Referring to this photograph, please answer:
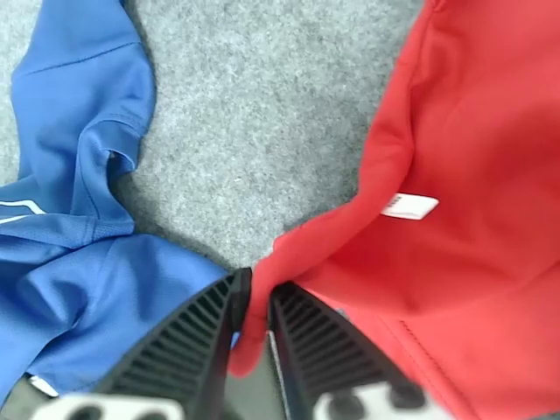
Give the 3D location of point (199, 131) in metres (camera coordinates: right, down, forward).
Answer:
(-0.045, -0.045, 0.226)

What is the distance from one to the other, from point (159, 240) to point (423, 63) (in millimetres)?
161

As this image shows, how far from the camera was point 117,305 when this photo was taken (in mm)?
201

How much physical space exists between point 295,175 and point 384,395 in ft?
0.463

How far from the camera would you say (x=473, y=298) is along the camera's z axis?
0.159m

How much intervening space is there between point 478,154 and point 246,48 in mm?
129

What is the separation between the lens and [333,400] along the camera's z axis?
0.073 metres

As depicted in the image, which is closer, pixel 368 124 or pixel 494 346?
pixel 494 346

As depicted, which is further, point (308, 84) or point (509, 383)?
point (308, 84)

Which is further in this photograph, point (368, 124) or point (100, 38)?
point (100, 38)

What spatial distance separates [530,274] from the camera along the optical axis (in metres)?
0.153

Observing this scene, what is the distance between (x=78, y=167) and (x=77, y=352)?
10.3cm

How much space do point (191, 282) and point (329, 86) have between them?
12.5 centimetres

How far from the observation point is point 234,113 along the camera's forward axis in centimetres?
21.7

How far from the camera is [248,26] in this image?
0.214 metres

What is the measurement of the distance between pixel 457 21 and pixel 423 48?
0.055 feet

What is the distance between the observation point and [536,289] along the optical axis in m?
0.153

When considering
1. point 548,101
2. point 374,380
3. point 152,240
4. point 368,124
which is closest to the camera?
point 374,380

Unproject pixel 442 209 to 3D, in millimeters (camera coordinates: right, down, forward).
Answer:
(69, -1, 167)

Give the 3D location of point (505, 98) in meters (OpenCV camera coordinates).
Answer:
(0.090, -0.045, 0.158)

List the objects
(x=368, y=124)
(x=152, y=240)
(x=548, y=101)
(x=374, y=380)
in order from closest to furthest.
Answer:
(x=374, y=380), (x=548, y=101), (x=368, y=124), (x=152, y=240)

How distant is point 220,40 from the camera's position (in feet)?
0.723

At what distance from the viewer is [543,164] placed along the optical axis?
155 mm
